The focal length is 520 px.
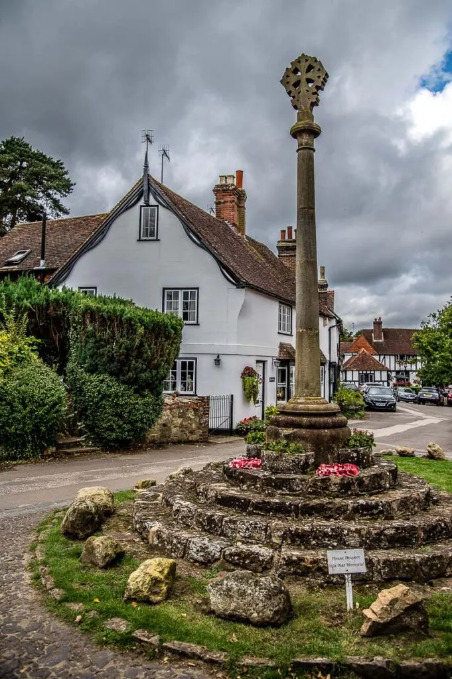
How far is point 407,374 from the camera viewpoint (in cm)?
7669

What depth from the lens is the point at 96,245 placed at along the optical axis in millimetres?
21391

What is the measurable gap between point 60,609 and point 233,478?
289cm

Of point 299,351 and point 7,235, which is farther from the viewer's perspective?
point 7,235

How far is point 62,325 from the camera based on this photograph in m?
15.6

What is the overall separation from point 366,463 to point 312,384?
137 cm

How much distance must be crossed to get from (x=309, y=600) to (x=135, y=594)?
1.63 m

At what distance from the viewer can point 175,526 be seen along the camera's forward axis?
6379 millimetres

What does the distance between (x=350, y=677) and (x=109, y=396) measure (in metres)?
11.7

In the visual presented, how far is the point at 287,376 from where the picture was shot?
78.0ft

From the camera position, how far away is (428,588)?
5105 millimetres

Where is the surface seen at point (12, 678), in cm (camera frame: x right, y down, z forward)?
(-155, 245, 374)

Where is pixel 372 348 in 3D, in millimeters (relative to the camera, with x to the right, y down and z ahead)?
(21319, 1302, 75188)

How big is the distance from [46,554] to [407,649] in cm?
413

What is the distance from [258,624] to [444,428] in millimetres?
20892

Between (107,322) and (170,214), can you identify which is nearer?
(107,322)

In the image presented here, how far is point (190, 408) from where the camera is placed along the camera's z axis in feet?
57.8

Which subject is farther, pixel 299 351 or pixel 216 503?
pixel 299 351

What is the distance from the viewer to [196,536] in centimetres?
588

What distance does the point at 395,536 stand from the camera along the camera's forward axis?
5.66m

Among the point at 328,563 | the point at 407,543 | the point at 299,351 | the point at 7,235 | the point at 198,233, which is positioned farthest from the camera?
the point at 7,235

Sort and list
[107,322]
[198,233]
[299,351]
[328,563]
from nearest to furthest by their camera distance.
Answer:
[328,563] → [299,351] → [107,322] → [198,233]

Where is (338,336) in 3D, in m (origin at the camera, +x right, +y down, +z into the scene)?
(7.97, -0.21, 36.75)
